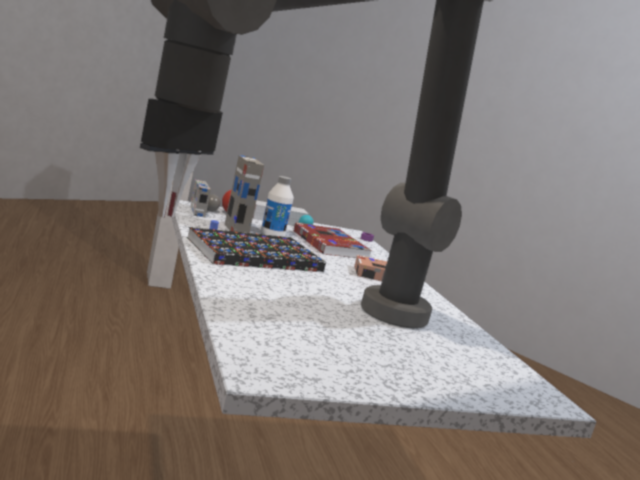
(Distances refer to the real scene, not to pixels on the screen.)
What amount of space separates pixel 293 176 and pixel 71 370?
9.018 feet

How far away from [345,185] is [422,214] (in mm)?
3530

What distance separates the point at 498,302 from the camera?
3.94m

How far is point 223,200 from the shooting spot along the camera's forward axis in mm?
1679

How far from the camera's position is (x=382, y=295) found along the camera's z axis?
1187 mm

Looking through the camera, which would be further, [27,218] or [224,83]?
[27,218]

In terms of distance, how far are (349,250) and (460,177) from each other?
267.5cm

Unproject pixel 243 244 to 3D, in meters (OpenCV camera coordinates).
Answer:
(-0.157, 0.009, 1.352)

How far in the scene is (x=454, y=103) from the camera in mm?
1068

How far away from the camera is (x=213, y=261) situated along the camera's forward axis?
4.096 ft

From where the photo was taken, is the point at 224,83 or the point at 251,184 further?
the point at 251,184

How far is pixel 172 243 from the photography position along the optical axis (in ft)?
11.42

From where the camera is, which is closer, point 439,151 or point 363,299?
point 439,151

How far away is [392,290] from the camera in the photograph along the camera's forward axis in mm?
1171

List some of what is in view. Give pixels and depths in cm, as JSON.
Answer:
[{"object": "box", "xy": [369, 267], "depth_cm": 140.7}]

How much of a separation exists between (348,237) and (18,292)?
202.5cm

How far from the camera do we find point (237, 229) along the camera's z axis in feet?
4.93

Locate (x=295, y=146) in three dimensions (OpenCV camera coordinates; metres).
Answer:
(-0.183, -0.698, 4.908)
